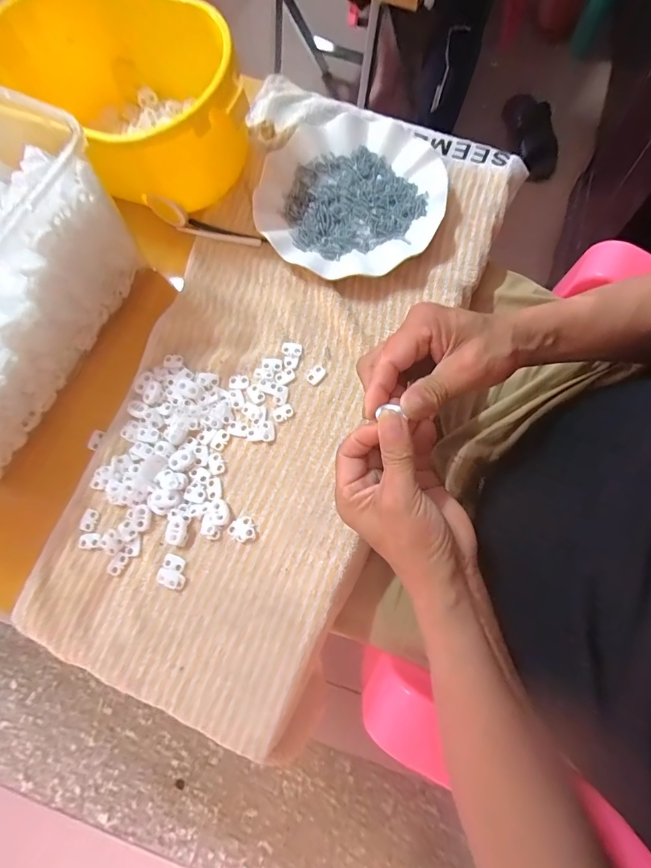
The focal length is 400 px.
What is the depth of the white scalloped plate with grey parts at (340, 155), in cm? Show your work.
Edge pixels: (252, 198), (448, 198)
Real span parallel to the image plane ≈ 19.9 cm
Span in pixels = 448 − 252 = 196 px
Depth = focal length × real span ÷ span in pixels = 400 × 19.9 ÷ 196 = 40.6 cm
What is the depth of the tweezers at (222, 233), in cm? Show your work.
Edge pixels: (185, 224), (264, 244)
Real span parallel to the image plane ≈ 8.5 cm
Span in pixels = √((264 − 185)² + (244 − 224)²) = 81 px
Depth = focal length × real span ÷ span in pixels = 400 × 8.5 ÷ 81 = 42.0 cm
